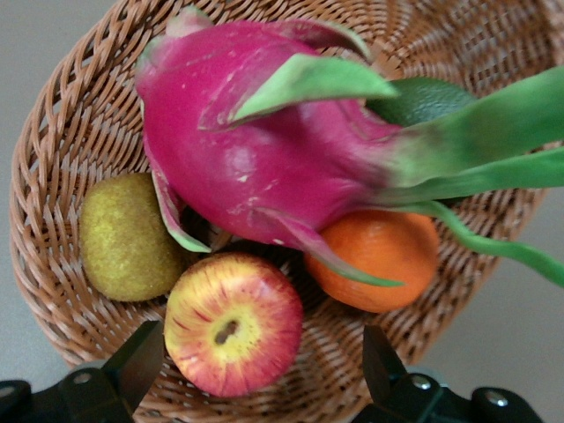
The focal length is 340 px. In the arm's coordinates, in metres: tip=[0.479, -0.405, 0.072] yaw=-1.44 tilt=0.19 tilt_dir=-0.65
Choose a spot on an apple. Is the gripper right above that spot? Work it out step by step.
Apple: at (233, 317)
Spot straight below the gripper: (263, 344)
Gap right in the image ≈ -0.014 m
Gap up in the image ≈ 0.014 m
Image right, in the arm's axes = (cos(yaw), sin(yaw)) = (cos(-1.44), sin(-1.44)) = (0.130, -0.991)
Image up, in the arm's axes = (-sin(yaw), cos(yaw)) = (0.991, 0.130)
Move = gap right · image right + gap up · image up = -0.014 · (0.130, -0.991) + 0.014 · (0.991, 0.130) = (0.012, 0.016) m
Target = tip + move = (0.479, -0.405) + (0.012, 0.016) = (0.491, -0.389) m
Length of the move = √(0.012² + 0.016²) = 0.02000 m
Lined up (within 0.02 m)? 0.02000 ≥ 0.02, so no
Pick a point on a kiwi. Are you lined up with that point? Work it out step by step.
Kiwi: at (134, 262)
Spot straight below the gripper: (263, 344)
Gap right in the image ≈ -0.062 m
Gap up in the image ≈ 0.041 m
Image right, in the arm's axes = (cos(yaw), sin(yaw)) = (cos(-1.44), sin(-1.44)) = (0.130, -0.991)
Image up, in the arm's axes = (-sin(yaw), cos(yaw)) = (0.991, 0.130)
Move = gap right · image right + gap up · image up = -0.062 · (0.130, -0.991) + 0.041 · (0.991, 0.130) = (0.033, 0.067) m
Target = tip + move = (0.479, -0.405) + (0.033, 0.067) = (0.512, -0.338) m
Length of the move = √(0.033² + 0.067²) = 0.075 m
Lined up (within 0.02 m)? 0.075 ≥ 0.02, so no
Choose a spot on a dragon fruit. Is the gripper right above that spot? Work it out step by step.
Dragon fruit: at (261, 136)
Spot straight below the gripper: (263, 344)
Gap right in the image ≈ -0.002 m
Gap up in the image ≈ 0.090 m
Image right, in the arm's axes = (cos(yaw), sin(yaw)) = (cos(-1.44), sin(-1.44)) = (0.130, -0.991)
Image up, in the arm's axes = (-sin(yaw), cos(yaw)) = (0.991, 0.130)
Move = gap right · image right + gap up · image up = -0.002 · (0.130, -0.991) + 0.090 · (0.991, 0.130) = (0.089, 0.014) m
Target = tip + move = (0.479, -0.405) + (0.089, 0.014) = (0.568, -0.391) m
Length of the move = √(0.089² + 0.014²) = 0.090 m
Lined up (within 0.02 m)? 0.090 ≥ 0.02, so no
